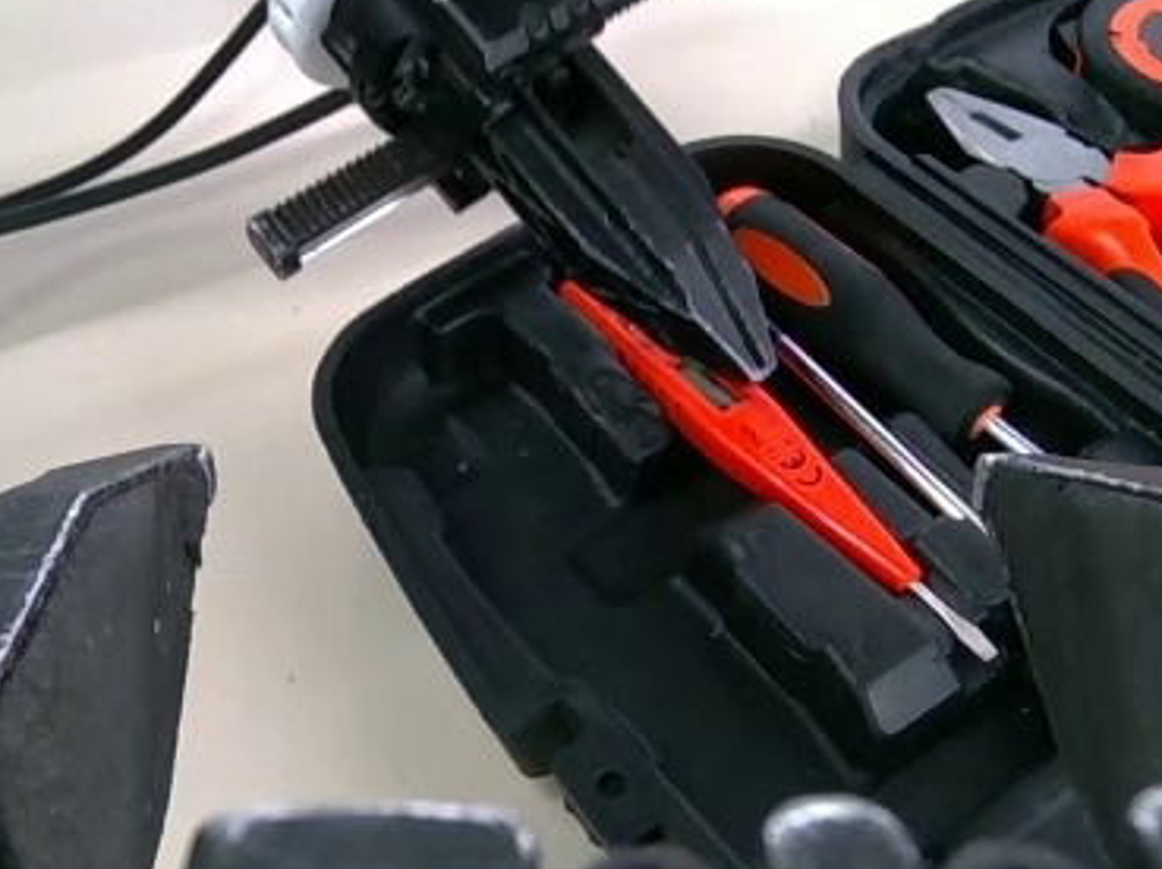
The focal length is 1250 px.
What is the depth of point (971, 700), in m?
0.218
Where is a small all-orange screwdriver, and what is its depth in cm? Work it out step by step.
Location: (782, 454)
Edges: (756, 494), (810, 441)
Size in pixels = √((810 - 756)² + (494 - 441)²) = 76 px
Physical size ≈ 1.5 cm
Depth = focal length × physical size / size in pixels = 1250 × 1.5 / 76 = 24.7 cm
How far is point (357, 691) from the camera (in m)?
0.245
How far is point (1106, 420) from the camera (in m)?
0.243
